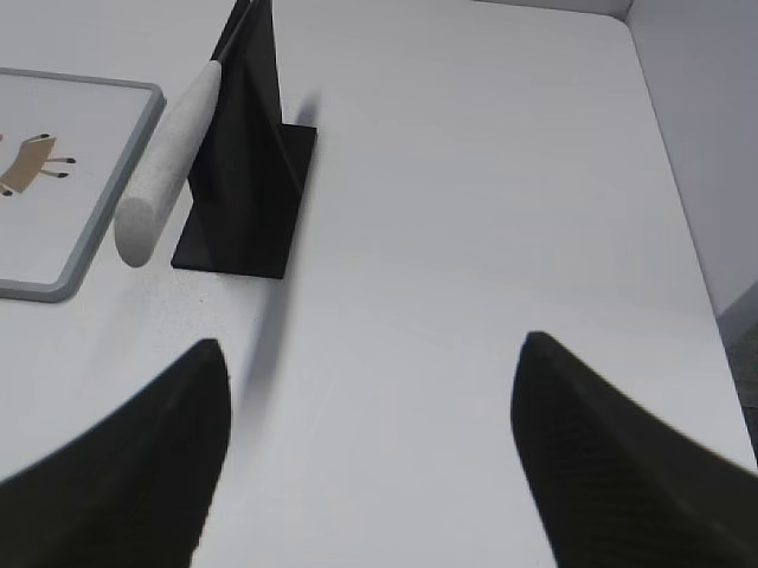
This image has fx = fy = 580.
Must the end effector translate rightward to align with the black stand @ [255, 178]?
No
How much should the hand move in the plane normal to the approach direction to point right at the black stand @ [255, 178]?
Left 79 millimetres / down 43 millimetres
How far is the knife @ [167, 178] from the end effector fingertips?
183 millimetres
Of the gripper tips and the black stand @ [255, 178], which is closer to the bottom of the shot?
The gripper tips
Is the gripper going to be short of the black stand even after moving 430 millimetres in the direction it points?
No
